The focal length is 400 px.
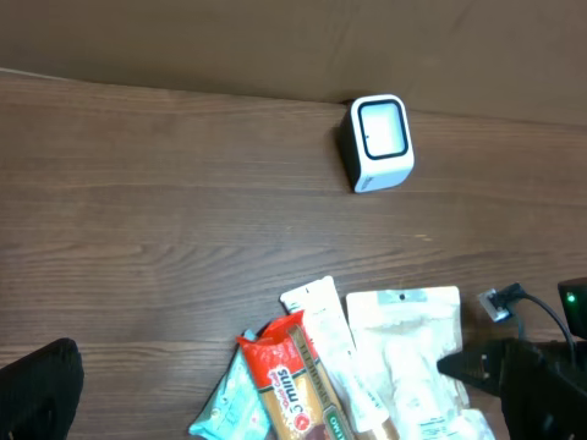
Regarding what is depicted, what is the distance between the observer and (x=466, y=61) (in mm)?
600

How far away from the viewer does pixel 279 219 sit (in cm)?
57.9

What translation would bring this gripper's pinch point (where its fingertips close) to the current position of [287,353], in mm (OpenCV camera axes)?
(-4, 123, 369)

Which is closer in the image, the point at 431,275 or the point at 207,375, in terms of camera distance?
the point at 207,375

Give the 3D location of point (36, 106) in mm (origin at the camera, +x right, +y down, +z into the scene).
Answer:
(-370, -162, 559)

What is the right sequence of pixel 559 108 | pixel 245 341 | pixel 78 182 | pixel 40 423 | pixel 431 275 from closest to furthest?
pixel 40 423 → pixel 245 341 → pixel 78 182 → pixel 431 275 → pixel 559 108

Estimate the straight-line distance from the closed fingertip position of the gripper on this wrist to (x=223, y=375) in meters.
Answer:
0.428

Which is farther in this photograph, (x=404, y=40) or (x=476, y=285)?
(x=476, y=285)

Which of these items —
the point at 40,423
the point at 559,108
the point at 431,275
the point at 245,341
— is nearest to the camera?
the point at 40,423

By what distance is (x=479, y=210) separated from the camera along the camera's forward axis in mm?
662

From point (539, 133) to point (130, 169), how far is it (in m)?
0.733

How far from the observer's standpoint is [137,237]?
52.5 cm

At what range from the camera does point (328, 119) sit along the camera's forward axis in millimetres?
662

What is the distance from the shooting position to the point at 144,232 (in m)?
0.529

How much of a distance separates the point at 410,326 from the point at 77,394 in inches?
20.98

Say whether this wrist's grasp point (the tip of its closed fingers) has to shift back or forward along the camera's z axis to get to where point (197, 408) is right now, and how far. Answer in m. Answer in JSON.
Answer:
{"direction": "forward", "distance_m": 0.373}

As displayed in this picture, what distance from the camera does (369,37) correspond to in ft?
1.797

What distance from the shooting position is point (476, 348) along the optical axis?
51.0 centimetres

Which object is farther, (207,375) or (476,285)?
(476,285)

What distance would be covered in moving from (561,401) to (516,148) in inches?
30.07

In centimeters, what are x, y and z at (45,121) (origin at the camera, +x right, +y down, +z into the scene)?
(-35.2, -14.0, 55.4)

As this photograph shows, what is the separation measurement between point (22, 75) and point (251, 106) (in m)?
0.338

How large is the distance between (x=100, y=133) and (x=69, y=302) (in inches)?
9.53

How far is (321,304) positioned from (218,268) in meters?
0.146

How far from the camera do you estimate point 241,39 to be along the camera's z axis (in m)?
0.543

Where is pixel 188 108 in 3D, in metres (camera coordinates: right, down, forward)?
(-0.162, -0.173, 0.612)

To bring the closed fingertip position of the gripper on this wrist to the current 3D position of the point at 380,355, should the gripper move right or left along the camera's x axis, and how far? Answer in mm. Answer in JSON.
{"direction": "right", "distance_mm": 121}
